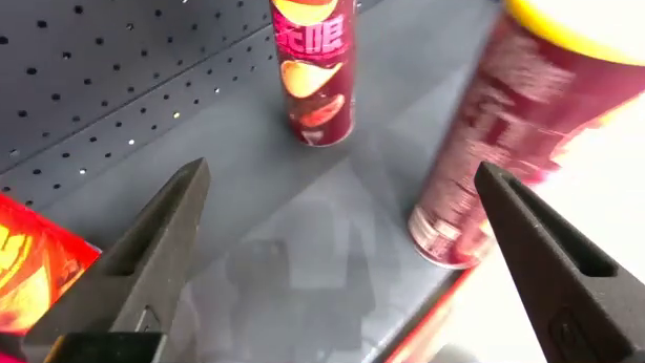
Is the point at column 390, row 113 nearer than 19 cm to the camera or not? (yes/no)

No.

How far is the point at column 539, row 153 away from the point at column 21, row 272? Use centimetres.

Around 25.4 cm.

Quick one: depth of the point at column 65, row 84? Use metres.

Around 0.274 m.

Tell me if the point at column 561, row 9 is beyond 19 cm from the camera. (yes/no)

No.

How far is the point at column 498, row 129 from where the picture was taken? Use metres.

Around 0.154 m.

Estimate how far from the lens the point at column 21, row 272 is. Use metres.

Around 0.169 m.

